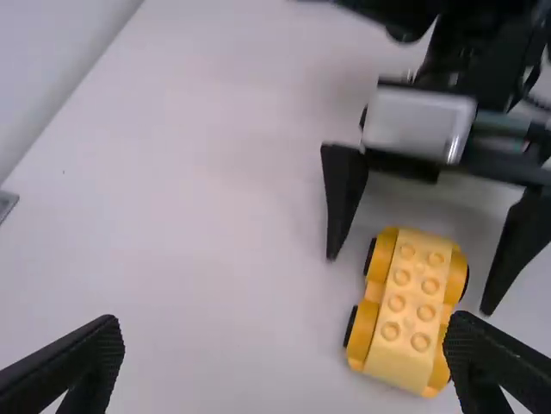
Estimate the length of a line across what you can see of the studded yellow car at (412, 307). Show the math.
Real size ≈ 8.9 cm
Edges: (391, 385), (432, 235)
Apparent size = √((432 − 391)² + (385 − 235)²) = 156 px
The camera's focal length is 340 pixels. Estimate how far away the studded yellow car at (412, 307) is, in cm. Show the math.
Distance from the camera = focal length × real size ÷ apparent size = 340 × 8.9 ÷ 156 = 19.4 cm
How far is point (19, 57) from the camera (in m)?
0.33
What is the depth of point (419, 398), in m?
0.20
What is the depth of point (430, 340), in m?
0.17
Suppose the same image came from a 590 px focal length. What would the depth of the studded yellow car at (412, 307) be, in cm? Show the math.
Distance from the camera = focal length × real size ÷ apparent size = 590 × 8.9 ÷ 156 = 33.7 cm
